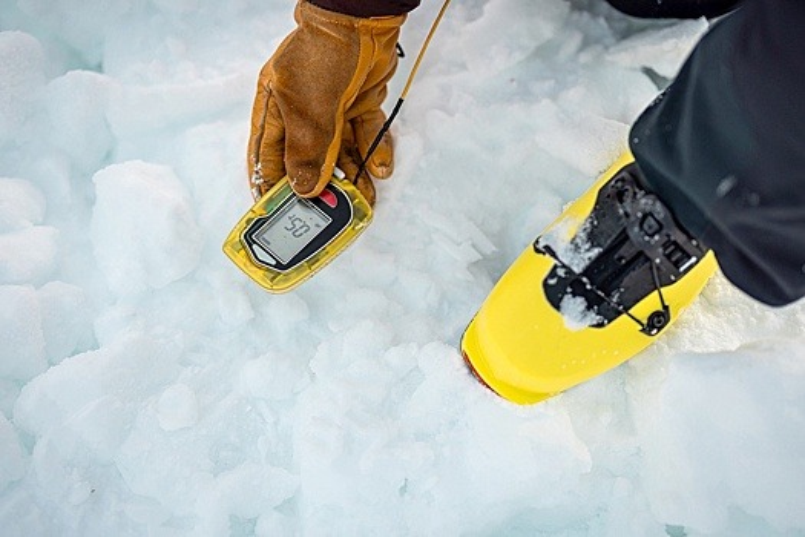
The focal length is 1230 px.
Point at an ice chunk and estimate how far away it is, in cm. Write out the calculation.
Location: (143, 227)
Edges: (131, 161), (155, 287)
Apparent size = sqrt((155 - 131)**2 + (287 - 161)**2) = 128 px
Actual size ~ 10.5 cm
Distance = focal length * actual size / apparent size = 1230 * 10.5 / 128 = 100.9 cm
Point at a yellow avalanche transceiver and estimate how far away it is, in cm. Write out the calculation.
Location: (296, 233)
Edges: (235, 263), (365, 200)
Apparent size = sqrt((365 - 235)**2 + (263 - 200)**2) = 144 px
Actual size ~ 11.7 cm
Distance = focal length * actual size / apparent size = 1230 * 11.7 / 144 = 99.9 cm
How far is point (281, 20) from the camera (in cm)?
110.2
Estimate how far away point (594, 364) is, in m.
0.927
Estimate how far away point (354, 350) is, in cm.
98.7
